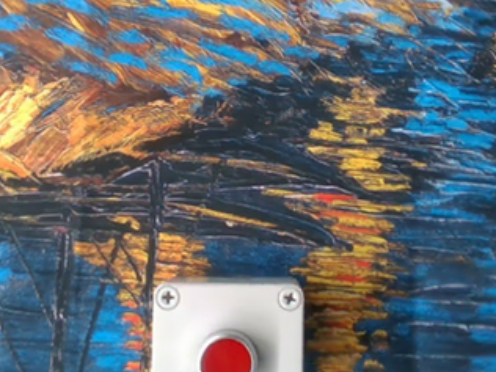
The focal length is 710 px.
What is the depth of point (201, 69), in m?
0.405
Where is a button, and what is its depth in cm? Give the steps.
Position in the image: (229, 361)
Endpoints: (200, 364), (253, 364)
Size in the image = 253 - 200 = 53 px
Physical size ≈ 2.3 cm
Distance = focal length · physical size / size in the image = 710 · 2.3 / 53 = 30.8 cm
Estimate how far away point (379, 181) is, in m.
0.404
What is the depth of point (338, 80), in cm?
40.6
